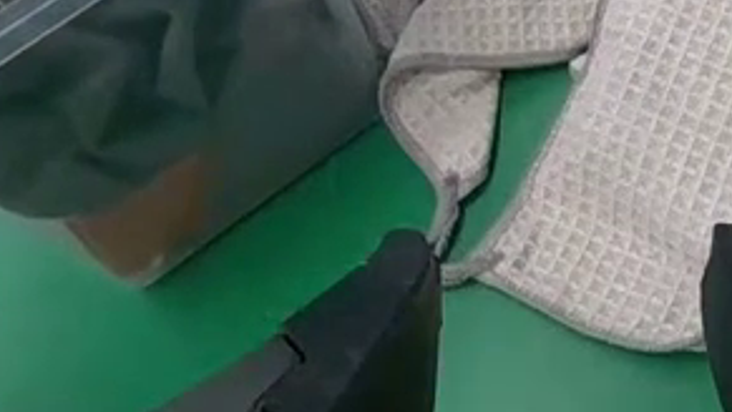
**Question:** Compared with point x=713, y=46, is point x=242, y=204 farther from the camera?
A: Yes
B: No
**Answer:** A: Yes

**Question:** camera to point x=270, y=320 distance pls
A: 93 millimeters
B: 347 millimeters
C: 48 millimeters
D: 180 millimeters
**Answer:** B: 347 millimeters

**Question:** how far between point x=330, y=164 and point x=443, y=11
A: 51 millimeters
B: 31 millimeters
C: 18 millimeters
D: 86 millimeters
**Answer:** D: 86 millimeters

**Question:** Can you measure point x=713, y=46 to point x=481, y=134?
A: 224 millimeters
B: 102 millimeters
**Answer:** B: 102 millimeters

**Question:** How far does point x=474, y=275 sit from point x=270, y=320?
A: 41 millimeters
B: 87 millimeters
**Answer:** B: 87 millimeters

